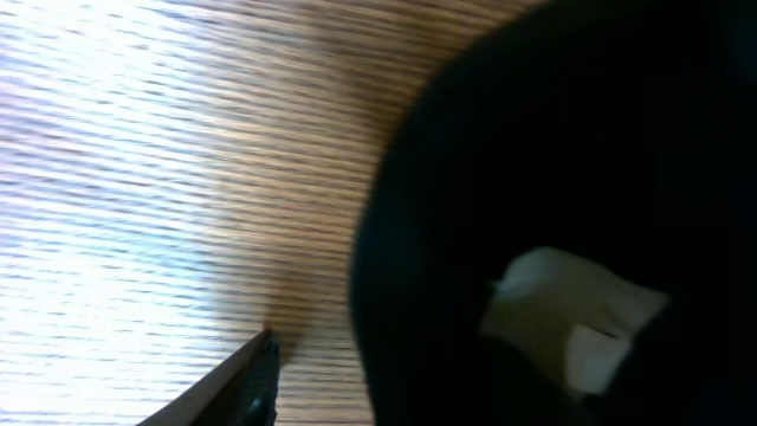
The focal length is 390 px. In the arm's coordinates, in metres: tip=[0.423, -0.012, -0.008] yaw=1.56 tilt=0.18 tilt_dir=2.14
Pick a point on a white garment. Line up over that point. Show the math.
White garment: pixel (569, 312)
Spot straight below the gripper: (373, 339)
Offset right in the picture ≈ 0.049 m
Offset up in the picture ≈ 0.009 m
Picture right, in the arm's axes = (cos(yaw), sin(yaw)) = (cos(1.56), sin(1.56)) = (0.011, 1.000)
Picture up, in the arm's axes = (-sin(yaw), cos(yaw)) = (-1.000, 0.011)
Move = offset right × picture right + offset up × picture up = 0.049 × (0.011, 1.000) + 0.009 × (-1.000, 0.011) = (-0.008, 0.049) m
New position = tip + move = (0.423, -0.012) + (-0.008, 0.049) = (0.415, 0.037) m
Length of the move = √((-0.008)² + 0.049²) = 0.050 m
Already lined up (within 0.02 m)? 0.050 ≥ 0.02, so no
